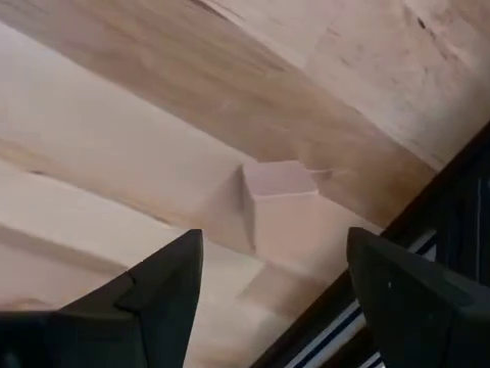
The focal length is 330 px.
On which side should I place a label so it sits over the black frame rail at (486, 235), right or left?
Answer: right
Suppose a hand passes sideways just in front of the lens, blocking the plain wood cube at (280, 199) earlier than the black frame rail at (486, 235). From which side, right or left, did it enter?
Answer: left
